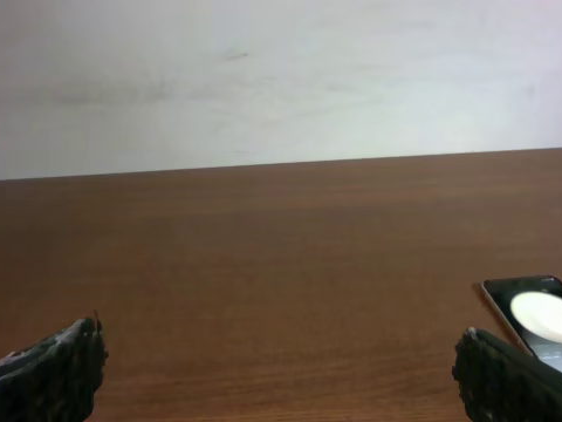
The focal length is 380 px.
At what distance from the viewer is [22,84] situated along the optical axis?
0.553m

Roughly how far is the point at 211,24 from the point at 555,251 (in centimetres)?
50.4

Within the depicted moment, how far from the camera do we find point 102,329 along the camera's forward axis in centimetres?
33.2

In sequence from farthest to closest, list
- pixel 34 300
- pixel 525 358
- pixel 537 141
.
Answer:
pixel 537 141, pixel 34 300, pixel 525 358

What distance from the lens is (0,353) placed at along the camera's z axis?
31.5 cm

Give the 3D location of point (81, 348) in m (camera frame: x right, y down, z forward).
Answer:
(-0.045, 0.031, 0.086)

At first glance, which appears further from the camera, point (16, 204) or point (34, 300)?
point (16, 204)

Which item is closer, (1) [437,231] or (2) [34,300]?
(2) [34,300]

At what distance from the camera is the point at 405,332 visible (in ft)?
1.017

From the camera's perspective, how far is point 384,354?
293 mm

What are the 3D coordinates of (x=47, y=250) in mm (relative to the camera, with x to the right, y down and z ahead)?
(-272, 46, 446)

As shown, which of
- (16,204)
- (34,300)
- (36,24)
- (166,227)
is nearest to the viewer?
(34,300)

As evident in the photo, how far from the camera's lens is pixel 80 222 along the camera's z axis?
1.638 ft

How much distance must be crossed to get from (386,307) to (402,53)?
0.386m

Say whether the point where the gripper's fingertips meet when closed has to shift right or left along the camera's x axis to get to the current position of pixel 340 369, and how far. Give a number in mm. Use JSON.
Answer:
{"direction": "right", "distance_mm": 44}

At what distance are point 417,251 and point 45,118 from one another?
0.563 metres

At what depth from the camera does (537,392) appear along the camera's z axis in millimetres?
68

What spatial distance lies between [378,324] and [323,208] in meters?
0.204

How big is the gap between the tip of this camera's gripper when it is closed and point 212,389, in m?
0.210

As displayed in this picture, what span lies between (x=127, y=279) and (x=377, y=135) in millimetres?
426

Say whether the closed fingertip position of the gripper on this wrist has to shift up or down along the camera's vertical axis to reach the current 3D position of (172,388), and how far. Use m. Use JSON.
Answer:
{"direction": "down", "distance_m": 0.096}

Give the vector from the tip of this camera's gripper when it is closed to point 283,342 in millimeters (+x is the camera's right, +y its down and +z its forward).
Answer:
(2, 73, 214)

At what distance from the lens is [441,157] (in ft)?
2.023

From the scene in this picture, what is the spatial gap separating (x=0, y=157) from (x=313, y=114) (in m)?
0.499

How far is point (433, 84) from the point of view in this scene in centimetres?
57.0

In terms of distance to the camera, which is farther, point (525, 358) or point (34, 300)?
point (34, 300)

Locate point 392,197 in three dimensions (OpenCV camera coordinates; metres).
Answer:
(0.152, -0.018, 0.512)
